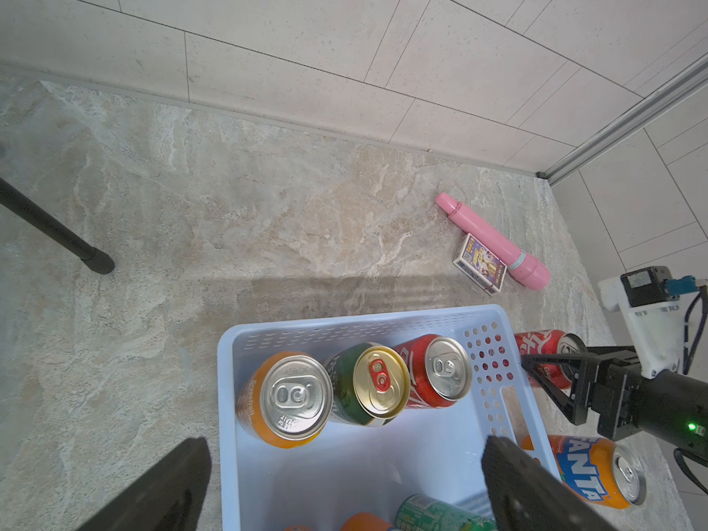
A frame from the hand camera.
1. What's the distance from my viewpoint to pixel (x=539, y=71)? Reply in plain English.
Around 0.482 m.
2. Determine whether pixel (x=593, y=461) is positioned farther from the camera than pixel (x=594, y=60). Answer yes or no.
no
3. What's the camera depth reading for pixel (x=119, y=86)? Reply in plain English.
Depth: 0.371 m.
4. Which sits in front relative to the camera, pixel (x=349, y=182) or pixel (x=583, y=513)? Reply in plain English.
Pixel (x=583, y=513) is nearer.
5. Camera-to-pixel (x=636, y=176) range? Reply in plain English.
It's roughly 0.606 m from the lens.
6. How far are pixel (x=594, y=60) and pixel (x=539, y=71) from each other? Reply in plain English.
My estimate is 0.088 m.
